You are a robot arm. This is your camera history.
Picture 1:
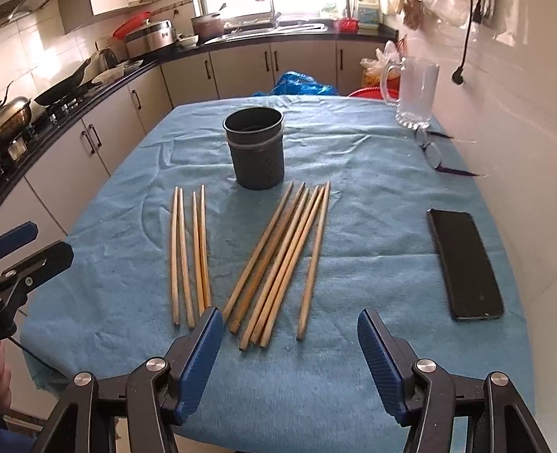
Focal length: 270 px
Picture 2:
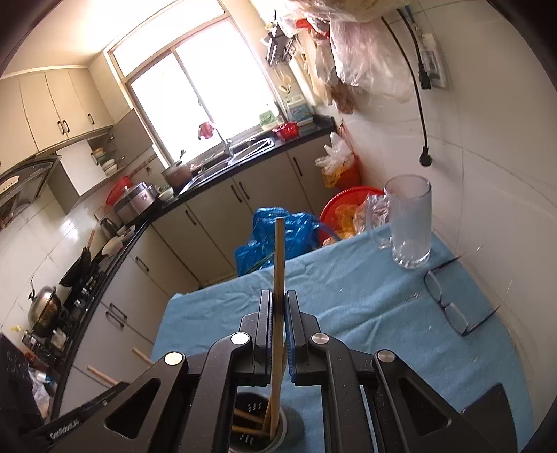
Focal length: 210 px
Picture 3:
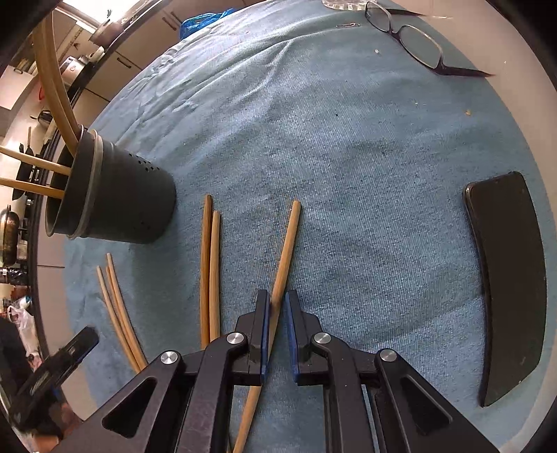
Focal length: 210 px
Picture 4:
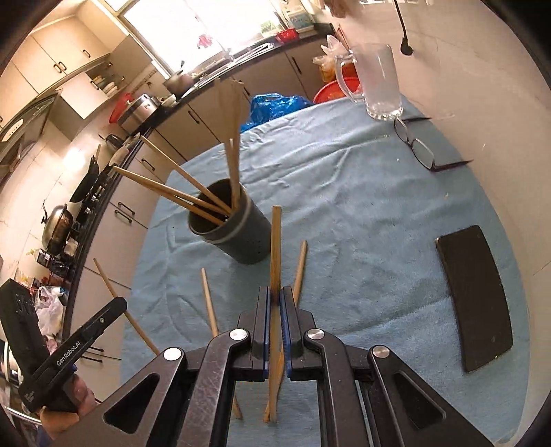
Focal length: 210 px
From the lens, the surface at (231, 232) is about 233 mm away.
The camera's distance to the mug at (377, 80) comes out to 266 mm.
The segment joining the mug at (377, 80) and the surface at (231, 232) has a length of 363 mm.
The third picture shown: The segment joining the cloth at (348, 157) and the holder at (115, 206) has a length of 158 mm.
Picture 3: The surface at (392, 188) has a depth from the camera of 113 mm.
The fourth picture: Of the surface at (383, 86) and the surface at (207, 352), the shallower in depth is the surface at (207, 352).
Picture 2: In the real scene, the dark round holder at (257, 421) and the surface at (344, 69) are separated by 668 mm, point to point.
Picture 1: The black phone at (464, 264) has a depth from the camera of 259 mm.
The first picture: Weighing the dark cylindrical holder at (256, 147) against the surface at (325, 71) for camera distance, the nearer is the dark cylindrical holder at (256, 147).
